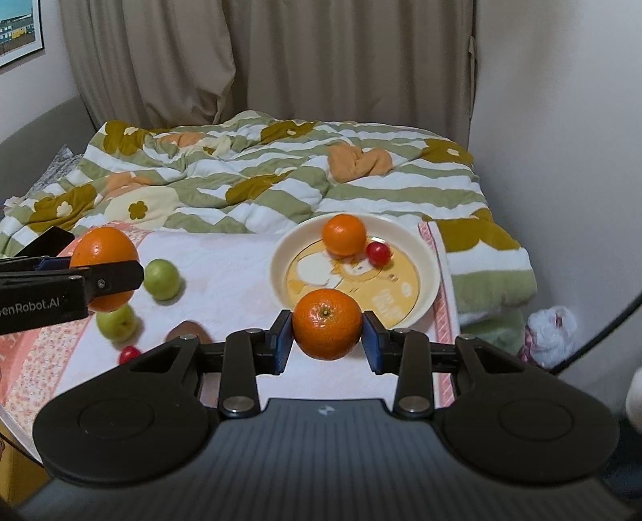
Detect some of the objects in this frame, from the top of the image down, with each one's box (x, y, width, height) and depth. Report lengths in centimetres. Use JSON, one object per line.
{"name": "beige curtain", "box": [61, 0, 413, 145], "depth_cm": 109.2}
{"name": "striped floral blanket", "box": [0, 111, 536, 206], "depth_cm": 95.3}
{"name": "white round plate", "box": [269, 213, 172, 115], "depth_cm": 35.2}
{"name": "small red fruit", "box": [366, 241, 26, 28], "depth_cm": 36.0}
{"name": "green apple", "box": [143, 259, 38, 42], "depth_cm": 32.7}
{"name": "green apple", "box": [96, 304, 42, 38], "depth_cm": 27.8}
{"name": "white plastic bag", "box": [527, 306, 50, 63], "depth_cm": 54.2}
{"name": "brown oval object", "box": [165, 321, 48, 23], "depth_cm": 27.5}
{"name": "small red fruit", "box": [118, 345, 24, 20], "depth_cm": 25.9}

